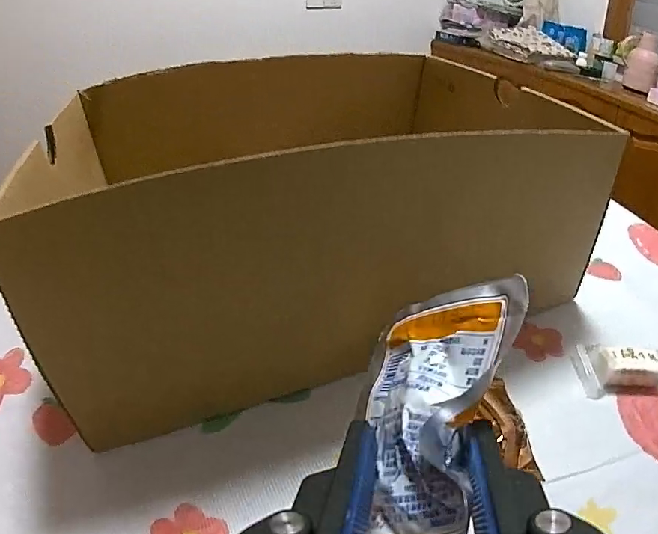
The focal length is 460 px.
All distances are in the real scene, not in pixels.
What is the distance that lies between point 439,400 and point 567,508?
105 mm

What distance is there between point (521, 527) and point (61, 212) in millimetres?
149

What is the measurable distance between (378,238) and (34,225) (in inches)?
5.10

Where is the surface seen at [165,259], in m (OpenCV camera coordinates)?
(-0.057, -0.004, 0.152)

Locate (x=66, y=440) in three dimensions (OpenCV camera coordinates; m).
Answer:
(-0.137, 0.080, 0.192)

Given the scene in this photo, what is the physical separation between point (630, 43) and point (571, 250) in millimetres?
1669

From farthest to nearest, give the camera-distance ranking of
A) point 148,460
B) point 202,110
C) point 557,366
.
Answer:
point 202,110, point 557,366, point 148,460

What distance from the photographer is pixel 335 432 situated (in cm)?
19.9

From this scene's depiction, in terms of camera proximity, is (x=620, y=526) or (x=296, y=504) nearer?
(x=296, y=504)

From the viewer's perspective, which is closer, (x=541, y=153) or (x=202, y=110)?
(x=541, y=153)

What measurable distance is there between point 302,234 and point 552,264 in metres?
0.157

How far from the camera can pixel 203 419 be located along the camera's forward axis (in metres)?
0.203

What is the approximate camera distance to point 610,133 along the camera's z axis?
20.3cm

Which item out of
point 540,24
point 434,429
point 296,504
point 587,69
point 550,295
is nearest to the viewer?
point 296,504

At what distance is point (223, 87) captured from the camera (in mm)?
342

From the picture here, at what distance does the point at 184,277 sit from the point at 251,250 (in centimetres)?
2.6

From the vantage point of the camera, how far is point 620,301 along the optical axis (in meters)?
0.277

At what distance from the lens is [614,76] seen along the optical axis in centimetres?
145.8

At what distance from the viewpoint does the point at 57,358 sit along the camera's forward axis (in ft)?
0.505

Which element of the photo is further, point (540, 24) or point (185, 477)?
point (540, 24)

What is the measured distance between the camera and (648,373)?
202mm

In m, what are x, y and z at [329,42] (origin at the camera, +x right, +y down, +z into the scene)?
(-0.040, -1.050, 1.974)

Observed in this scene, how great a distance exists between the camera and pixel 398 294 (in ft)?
0.678
